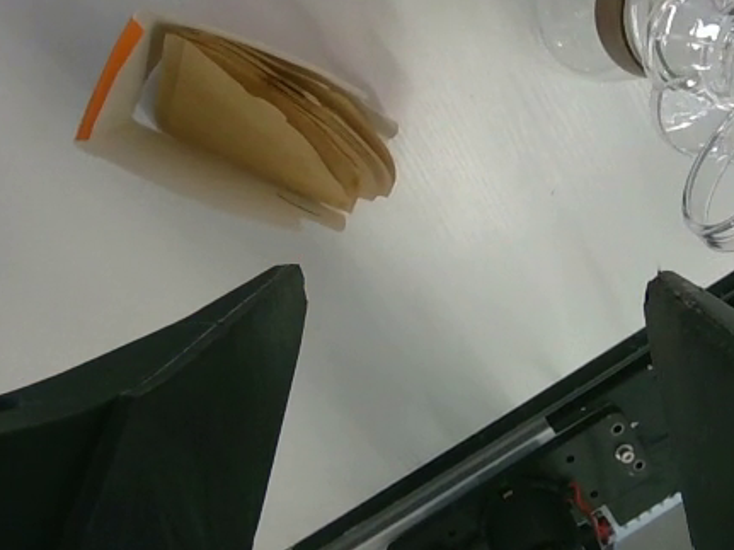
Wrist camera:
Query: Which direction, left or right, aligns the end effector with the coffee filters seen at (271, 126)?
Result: Left, no doubt.
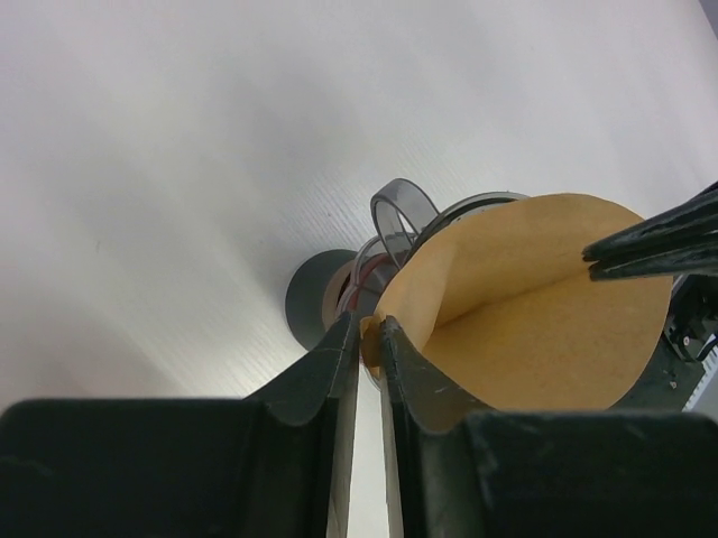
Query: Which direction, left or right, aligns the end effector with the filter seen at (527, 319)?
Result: Right, no doubt.
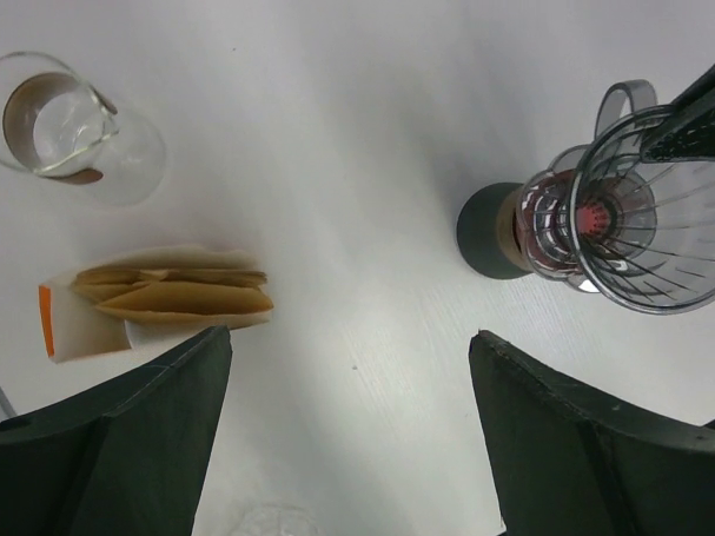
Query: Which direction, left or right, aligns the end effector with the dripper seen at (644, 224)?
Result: Right, no doubt.
